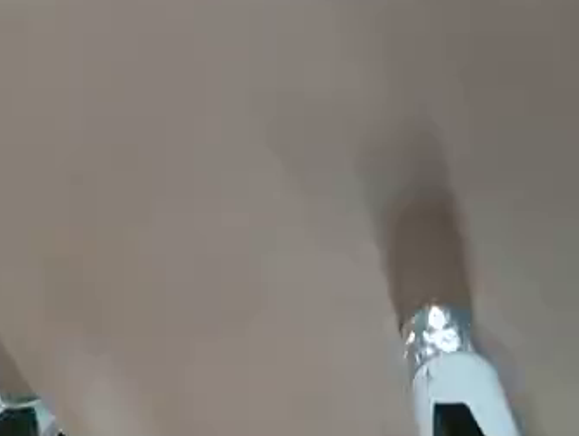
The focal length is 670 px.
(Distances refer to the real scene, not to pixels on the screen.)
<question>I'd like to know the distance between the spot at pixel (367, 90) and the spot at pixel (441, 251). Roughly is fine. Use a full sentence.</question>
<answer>The distance from the spot at pixel (367, 90) to the spot at pixel (441, 251) is 14cm.</answer>
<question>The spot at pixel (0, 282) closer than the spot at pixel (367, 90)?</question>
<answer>no</answer>
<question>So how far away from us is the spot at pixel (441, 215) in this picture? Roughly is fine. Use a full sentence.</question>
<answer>The camera is separated from the spot at pixel (441, 215) by 49cm.</answer>
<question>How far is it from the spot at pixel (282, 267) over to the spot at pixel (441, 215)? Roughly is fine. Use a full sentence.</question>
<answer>The distance of the spot at pixel (282, 267) from the spot at pixel (441, 215) is about 13cm.</answer>
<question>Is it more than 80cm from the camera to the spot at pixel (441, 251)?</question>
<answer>no</answer>
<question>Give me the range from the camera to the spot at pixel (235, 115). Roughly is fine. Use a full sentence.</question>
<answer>From the lens, the spot at pixel (235, 115) is about 47cm away.</answer>
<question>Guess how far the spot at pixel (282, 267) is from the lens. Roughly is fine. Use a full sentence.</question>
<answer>From where the picture was taken, the spot at pixel (282, 267) is about 52cm away.</answer>
